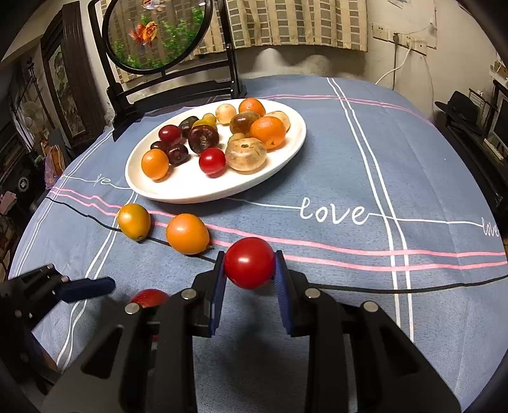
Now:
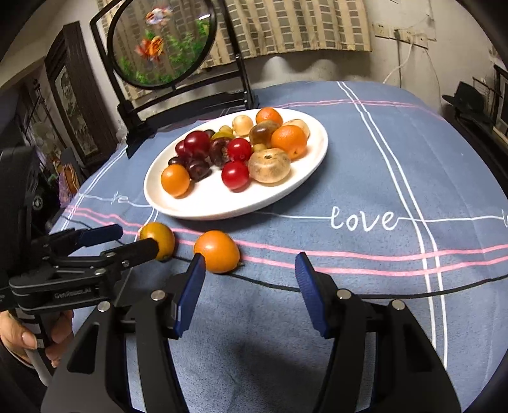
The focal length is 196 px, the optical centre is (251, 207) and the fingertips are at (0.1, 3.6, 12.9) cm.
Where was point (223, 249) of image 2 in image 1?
[194, 232]
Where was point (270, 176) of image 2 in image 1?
[246, 165]
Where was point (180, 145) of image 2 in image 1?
[163, 130]
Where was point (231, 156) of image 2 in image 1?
[209, 143]
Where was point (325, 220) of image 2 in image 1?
[295, 209]
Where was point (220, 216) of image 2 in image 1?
[194, 200]
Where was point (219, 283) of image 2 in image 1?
[188, 264]
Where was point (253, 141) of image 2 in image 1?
[233, 129]
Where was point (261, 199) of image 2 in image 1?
[234, 186]
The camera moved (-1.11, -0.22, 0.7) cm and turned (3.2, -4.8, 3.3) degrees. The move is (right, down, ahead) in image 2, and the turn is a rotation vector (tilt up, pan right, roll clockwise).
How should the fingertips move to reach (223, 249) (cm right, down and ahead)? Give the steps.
Same point in image 1: (194, 232)
Lens distortion: too large to triangulate
Estimated depth ≈ 15.1 cm
Right of the camera = (x - centre x) * depth / focal length = (223 - 251) * 15.1 / 196 = -2.2 cm
Down from the camera = (y - centre y) * depth / focal length = (249 - 207) * 15.1 / 196 = 3.2 cm
From the fingertips = (right, down, depth) - fingertips = (-2.2, 3.2, 15.1) - (0.1, 3.6, 12.9) = (-2.3, -0.4, 2.2) cm
Would closing now pinch that exact spot? no
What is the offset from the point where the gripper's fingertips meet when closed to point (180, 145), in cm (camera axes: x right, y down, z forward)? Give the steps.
Same point in image 1: (163, 130)
Lens distortion: too large to triangulate
Estimated depth ≈ 27.3 cm
Right of the camera ≈ -10.8 cm
Down from the camera ≈ -9.5 cm
From the fingertips = (right, down, depth) - fingertips = (-10.8, -9.5, 27.3) - (0.1, 3.6, 12.9) = (-10.9, -13.1, 14.4) cm
Would closing now pinch that exact spot? no
